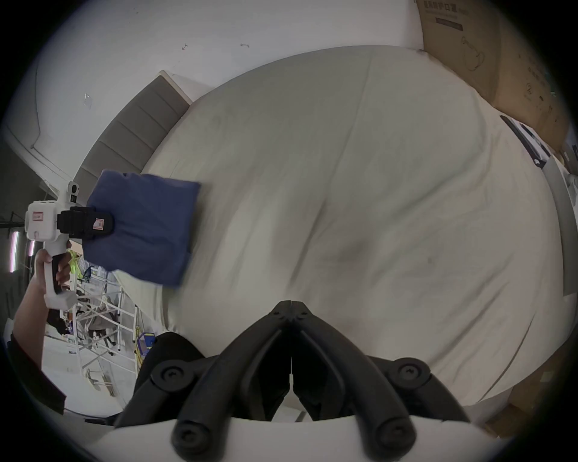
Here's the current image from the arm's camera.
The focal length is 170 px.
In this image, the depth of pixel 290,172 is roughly 23 centimetres.
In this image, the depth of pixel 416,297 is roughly 13 centimetres.
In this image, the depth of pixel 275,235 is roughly 21 centimetres.
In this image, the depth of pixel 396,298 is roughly 13 centimetres.
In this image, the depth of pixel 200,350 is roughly 19 centimetres.
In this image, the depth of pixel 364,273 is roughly 15 centimetres.
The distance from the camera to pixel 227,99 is 52 centimetres.
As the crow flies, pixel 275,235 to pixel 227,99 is 66 centimetres.
